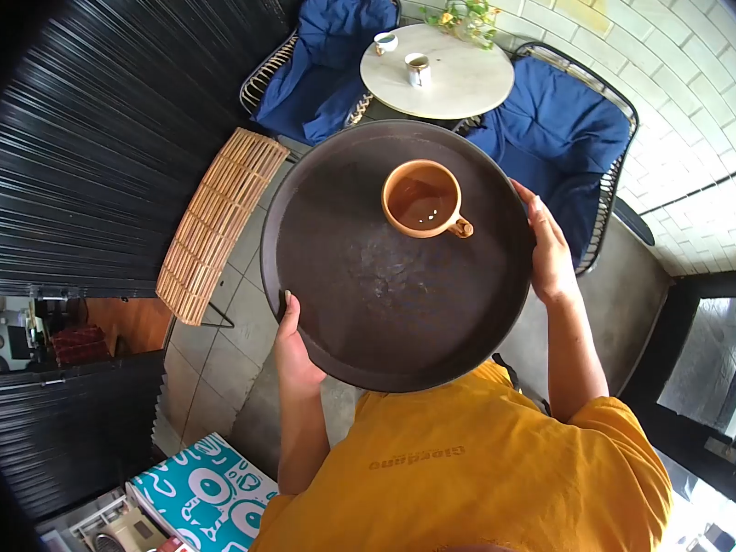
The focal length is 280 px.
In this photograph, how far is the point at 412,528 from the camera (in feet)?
0.436

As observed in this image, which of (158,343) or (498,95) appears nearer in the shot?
(498,95)

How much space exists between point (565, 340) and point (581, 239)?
31.41 inches

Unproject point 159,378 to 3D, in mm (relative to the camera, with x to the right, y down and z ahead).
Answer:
(-1711, 796, 1717)

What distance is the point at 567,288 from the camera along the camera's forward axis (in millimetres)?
258

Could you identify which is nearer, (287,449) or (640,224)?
(287,449)

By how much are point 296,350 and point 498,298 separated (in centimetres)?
26.2

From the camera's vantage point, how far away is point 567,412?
0.935 feet

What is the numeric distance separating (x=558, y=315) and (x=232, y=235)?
4.267ft

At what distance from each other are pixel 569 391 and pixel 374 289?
29.8cm

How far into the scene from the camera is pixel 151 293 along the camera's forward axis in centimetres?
134.3

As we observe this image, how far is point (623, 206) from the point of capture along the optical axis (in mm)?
1033

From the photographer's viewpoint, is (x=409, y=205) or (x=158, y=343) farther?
(x=158, y=343)

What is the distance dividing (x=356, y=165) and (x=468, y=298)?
22.1 cm

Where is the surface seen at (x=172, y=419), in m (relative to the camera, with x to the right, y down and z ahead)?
(-1.565, 1.093, 1.615)

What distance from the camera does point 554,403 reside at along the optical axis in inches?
12.16

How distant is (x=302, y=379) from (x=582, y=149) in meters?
1.173

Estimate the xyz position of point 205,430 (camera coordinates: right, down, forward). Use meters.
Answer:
(-1.196, 1.082, 1.556)

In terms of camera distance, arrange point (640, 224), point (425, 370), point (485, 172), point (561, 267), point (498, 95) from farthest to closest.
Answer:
point (640, 224) > point (498, 95) > point (425, 370) > point (485, 172) > point (561, 267)

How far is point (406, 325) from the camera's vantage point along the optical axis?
0.349 meters

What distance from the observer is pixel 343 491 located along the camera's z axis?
0.192 meters

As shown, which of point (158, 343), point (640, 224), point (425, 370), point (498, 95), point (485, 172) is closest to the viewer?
point (485, 172)

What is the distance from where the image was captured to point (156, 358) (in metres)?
1.734
